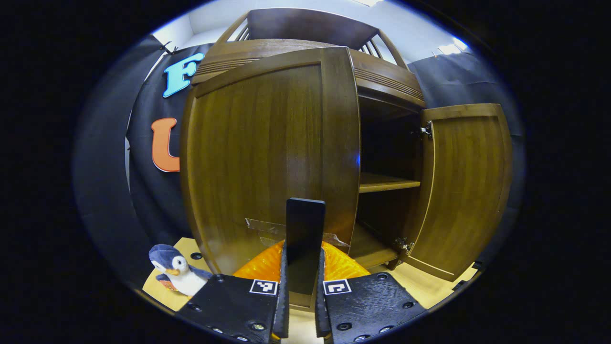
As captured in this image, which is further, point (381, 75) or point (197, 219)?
point (381, 75)

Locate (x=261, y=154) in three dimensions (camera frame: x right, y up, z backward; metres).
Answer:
(-0.043, 0.023, -0.147)

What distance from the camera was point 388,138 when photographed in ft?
1.37

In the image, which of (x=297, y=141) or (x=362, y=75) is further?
(x=362, y=75)

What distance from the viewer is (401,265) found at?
0.36 m

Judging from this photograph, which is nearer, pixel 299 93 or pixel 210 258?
pixel 299 93

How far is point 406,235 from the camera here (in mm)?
331

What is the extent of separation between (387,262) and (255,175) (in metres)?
0.57

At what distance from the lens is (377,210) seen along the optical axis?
48.7 cm

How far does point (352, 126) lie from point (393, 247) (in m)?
0.47

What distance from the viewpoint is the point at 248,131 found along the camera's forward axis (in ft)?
0.48

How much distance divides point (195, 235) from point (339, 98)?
0.32 metres

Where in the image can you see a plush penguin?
(179, 274)

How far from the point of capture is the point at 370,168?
52.4 centimetres

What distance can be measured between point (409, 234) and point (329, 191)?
14.61 inches

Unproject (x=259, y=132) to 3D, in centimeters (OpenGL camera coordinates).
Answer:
(-4.5, 4.8, -14.4)

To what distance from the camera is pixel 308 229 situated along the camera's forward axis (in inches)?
4.17

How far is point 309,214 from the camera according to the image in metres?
0.10
